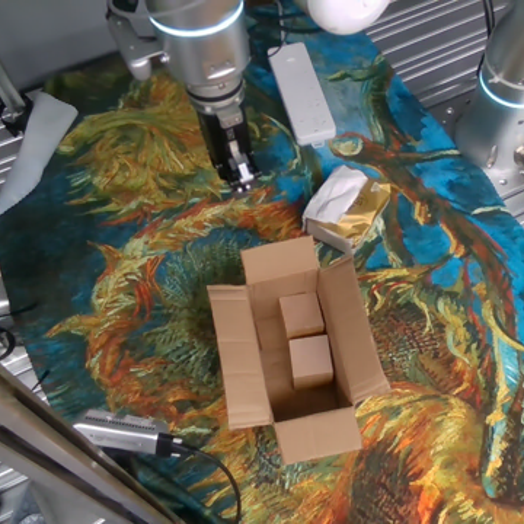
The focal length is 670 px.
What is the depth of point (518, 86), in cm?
104.2
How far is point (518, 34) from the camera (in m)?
0.97
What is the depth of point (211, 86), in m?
0.75
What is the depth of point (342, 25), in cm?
64.6
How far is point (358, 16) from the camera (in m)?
0.65
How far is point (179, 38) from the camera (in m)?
0.71
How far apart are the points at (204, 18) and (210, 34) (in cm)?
2.4
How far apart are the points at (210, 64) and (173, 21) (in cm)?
6.3
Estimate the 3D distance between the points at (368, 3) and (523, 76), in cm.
45.5
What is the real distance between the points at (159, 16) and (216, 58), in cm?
7.1
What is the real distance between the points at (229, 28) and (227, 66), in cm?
4.6
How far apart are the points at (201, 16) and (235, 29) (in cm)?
5.6
